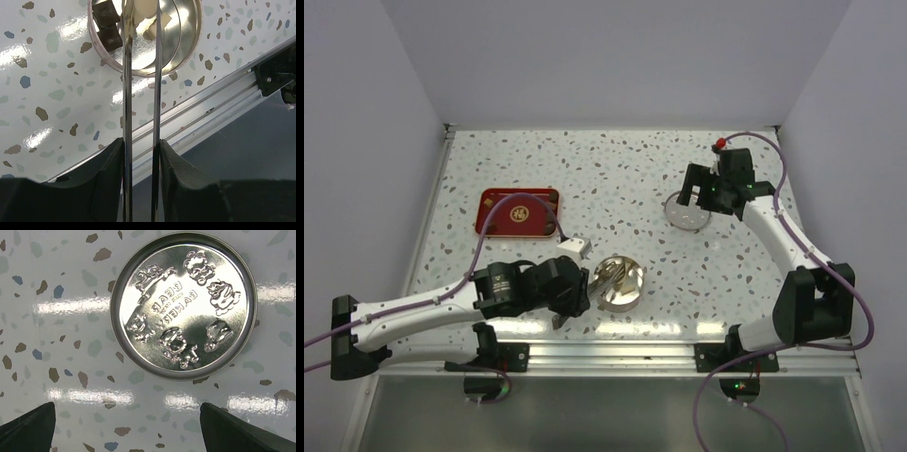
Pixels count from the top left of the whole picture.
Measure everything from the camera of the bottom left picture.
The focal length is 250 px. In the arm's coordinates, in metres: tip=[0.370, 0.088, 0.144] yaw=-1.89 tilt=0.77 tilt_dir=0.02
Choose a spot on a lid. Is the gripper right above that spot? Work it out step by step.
Lid: pixel (184, 305)
Spot straight below the gripper: (163, 378)
Error right in the image ≈ 0.017 m
Error up in the image ≈ 0.073 m
Image right, in the arm's axes = (cos(yaw), sin(yaw)) = (cos(-1.89), sin(-1.89)) = (-0.314, -0.949)
Image up, in the arm's axes = (-sin(yaw), cos(yaw)) = (0.949, -0.314)
Move = error right × image right + error up × image up = 0.017 × (-0.314, -0.949) + 0.073 × (0.949, -0.314) = (0.064, -0.039) m
Goal = tip + move = (0.370, 0.088) + (0.064, -0.039) = (0.434, 0.049) m
Length of the move = √(0.064² + (-0.039)²) = 0.075 m
Lined up (within 0.02 m)? 0.075 ≥ 0.02, so no
